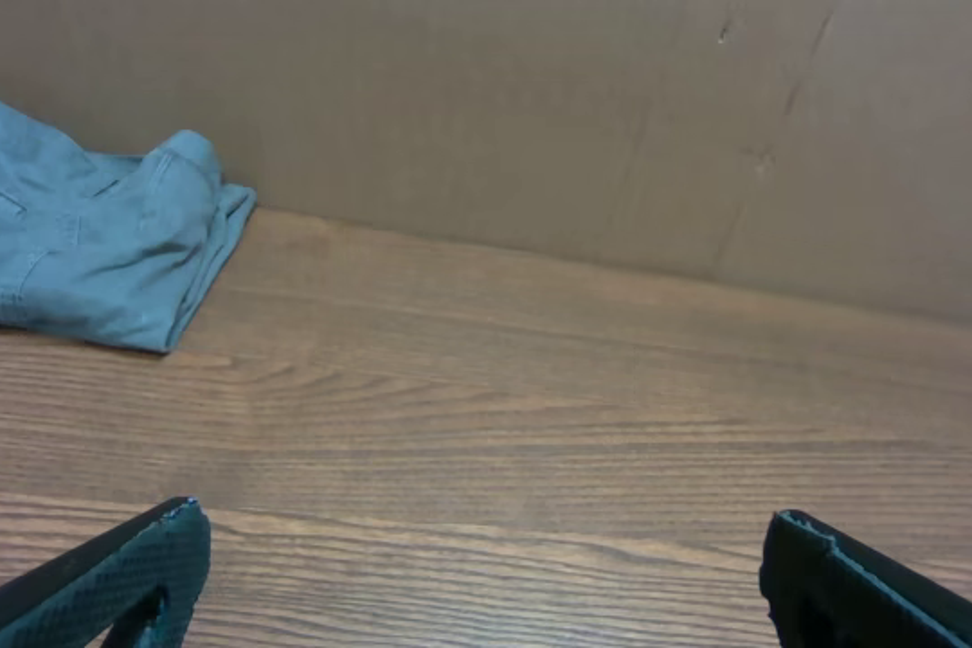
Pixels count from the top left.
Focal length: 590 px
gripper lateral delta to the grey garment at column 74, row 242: 269 mm to the left.
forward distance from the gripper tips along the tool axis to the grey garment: 289 mm.
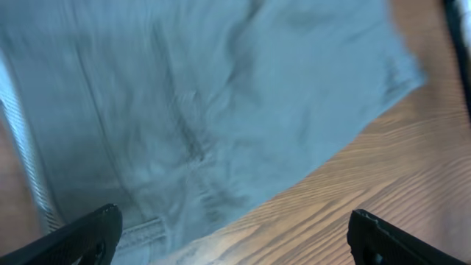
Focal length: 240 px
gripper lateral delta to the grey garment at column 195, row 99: 39 mm to the left.
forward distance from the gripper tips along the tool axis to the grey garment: 153 mm.
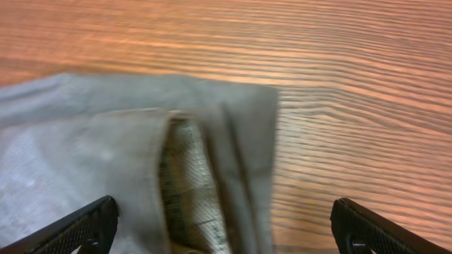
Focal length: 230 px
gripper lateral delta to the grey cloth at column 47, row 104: 138 mm to the left.
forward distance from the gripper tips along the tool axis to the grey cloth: 96 mm.
